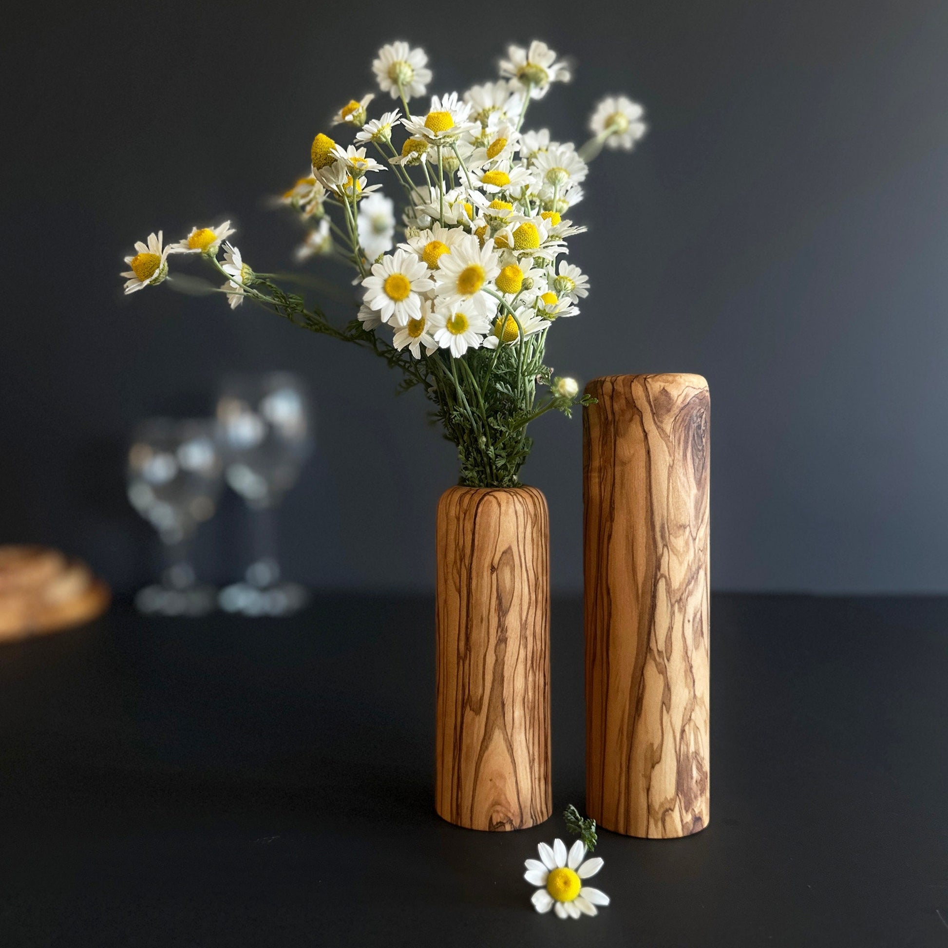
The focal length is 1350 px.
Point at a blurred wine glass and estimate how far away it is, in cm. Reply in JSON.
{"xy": [263, 478], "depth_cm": 108.7}
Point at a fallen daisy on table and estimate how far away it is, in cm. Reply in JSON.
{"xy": [564, 880], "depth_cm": 54.3}
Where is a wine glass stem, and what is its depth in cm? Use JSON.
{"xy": [263, 549], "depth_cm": 109.0}
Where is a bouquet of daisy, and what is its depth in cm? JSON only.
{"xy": [445, 246], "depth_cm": 54.0}
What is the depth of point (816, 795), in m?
0.633
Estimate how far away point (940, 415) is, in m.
1.079
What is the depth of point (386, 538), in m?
1.096
